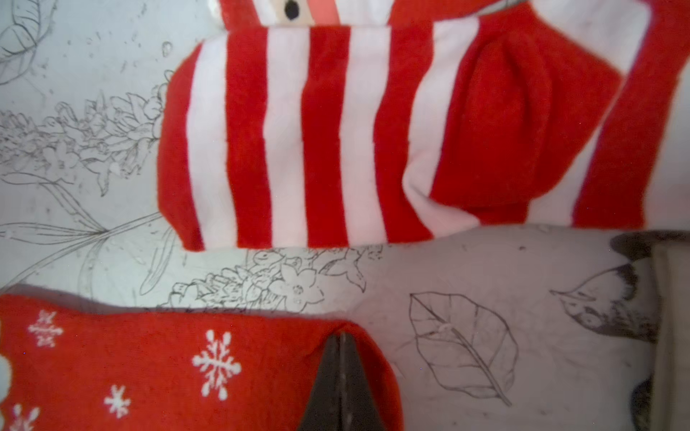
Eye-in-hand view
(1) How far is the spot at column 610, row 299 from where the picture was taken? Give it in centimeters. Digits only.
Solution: 8.6
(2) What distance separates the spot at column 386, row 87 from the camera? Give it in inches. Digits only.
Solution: 3.5
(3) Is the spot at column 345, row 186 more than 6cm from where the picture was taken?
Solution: yes
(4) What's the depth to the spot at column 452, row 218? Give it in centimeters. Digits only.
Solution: 9.0
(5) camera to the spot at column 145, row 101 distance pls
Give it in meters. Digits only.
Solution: 0.113
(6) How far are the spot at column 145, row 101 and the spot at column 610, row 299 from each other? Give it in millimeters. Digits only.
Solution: 204
